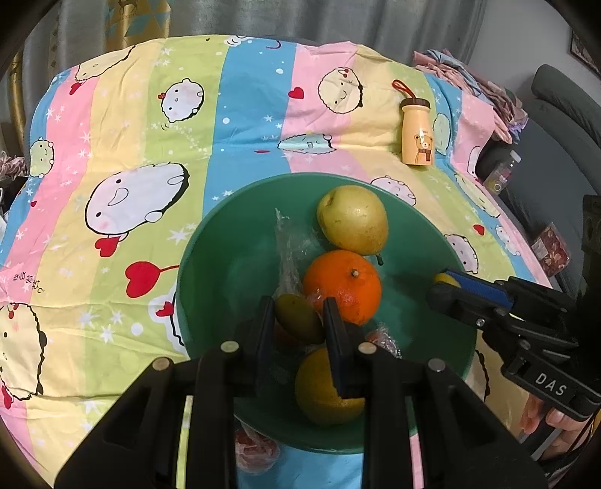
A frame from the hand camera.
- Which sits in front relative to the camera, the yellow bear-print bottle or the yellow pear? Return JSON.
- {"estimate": "yellow pear"}
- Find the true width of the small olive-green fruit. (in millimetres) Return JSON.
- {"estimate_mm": 18}
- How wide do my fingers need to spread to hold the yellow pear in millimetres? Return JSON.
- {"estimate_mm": 62}
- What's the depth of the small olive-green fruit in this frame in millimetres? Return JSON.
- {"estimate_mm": 110}
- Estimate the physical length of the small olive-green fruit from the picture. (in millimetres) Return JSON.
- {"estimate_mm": 33}
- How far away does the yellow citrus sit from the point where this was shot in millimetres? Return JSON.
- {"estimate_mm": 113}
